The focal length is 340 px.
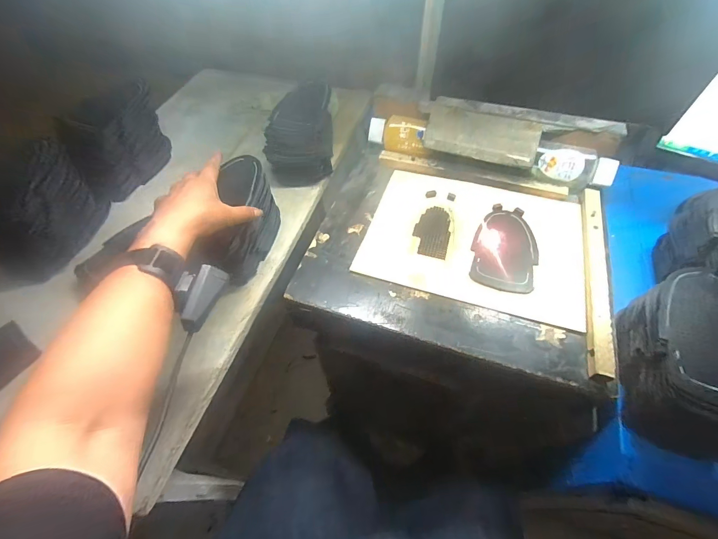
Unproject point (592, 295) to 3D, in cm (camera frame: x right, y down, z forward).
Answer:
(32.3, 3.5, 47.1)

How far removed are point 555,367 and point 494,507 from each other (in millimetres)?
283

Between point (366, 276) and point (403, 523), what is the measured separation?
15.03 inches

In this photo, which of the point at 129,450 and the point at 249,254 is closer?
the point at 129,450

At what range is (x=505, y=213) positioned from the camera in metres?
0.58

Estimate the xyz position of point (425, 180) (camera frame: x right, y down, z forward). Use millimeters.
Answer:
(125, -166, 636)

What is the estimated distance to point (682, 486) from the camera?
0.39 m

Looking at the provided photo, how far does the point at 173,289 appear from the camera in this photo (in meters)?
0.35

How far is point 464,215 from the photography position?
0.58 metres

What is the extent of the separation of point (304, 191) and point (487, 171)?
1.121 feet

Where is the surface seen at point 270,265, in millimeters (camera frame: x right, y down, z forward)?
(-148, -7, 572)

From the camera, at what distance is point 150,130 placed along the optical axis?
0.68 meters

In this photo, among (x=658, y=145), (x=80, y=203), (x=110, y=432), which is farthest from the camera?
(x=80, y=203)

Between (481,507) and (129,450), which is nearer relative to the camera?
(129,450)

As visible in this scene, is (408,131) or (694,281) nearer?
(694,281)

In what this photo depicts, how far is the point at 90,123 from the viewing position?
0.60 m

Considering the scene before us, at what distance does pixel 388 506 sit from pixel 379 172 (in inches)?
22.78

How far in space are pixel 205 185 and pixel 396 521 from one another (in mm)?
564

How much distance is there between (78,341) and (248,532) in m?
0.39

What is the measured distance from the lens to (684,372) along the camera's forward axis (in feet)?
1.17

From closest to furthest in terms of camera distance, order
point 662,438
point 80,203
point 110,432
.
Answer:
point 110,432
point 662,438
point 80,203

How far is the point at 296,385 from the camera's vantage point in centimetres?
120.2

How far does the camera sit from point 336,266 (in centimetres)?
53.1
